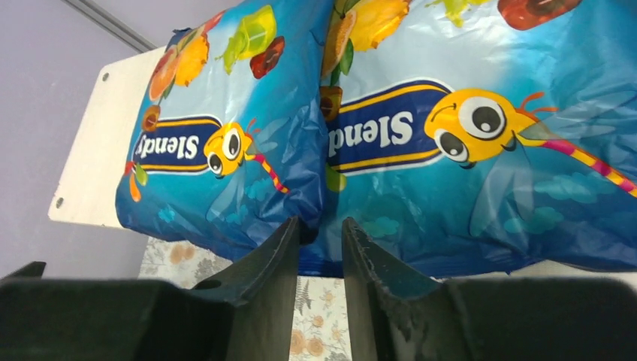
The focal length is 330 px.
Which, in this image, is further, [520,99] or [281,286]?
[520,99]

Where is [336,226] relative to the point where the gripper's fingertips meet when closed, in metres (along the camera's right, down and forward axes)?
(0.009, 0.003, 0.018)

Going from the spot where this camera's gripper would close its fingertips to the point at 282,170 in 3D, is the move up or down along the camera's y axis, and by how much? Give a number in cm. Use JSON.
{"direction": "up", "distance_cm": 2.5}

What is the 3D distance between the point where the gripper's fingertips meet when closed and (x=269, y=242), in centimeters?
4.4

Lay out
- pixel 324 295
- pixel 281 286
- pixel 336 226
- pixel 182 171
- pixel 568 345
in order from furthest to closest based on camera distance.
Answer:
1. pixel 324 295
2. pixel 182 171
3. pixel 336 226
4. pixel 281 286
5. pixel 568 345

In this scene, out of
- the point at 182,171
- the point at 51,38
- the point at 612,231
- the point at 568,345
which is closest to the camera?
the point at 568,345

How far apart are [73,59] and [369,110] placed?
2.689ft

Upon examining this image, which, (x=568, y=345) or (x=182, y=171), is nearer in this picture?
(x=568, y=345)

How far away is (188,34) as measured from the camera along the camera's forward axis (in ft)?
0.797

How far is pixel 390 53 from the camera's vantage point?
155 mm

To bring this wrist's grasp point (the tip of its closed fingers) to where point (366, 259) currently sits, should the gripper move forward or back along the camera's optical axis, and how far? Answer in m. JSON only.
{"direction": "back", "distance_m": 0.057}

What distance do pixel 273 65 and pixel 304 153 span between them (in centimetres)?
6.0

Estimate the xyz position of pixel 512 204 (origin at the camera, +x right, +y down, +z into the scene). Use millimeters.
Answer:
(74, 8, 125)

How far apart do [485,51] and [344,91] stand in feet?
0.224

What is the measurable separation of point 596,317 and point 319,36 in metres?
0.164

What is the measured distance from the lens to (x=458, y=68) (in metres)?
0.140

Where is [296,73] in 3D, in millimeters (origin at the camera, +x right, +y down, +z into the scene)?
(-13, -57, 166)

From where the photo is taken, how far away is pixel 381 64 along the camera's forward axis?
0.157 meters

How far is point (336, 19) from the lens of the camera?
0.594ft

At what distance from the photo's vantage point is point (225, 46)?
0.208 m

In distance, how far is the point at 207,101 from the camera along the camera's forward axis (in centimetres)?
20.8

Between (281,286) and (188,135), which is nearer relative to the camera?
(281,286)

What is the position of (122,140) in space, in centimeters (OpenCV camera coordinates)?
(-20.7, -4.6, 33.5)

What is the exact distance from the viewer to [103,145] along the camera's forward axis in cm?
35.1

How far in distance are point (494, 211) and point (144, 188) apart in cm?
21.1

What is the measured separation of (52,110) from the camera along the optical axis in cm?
67.1
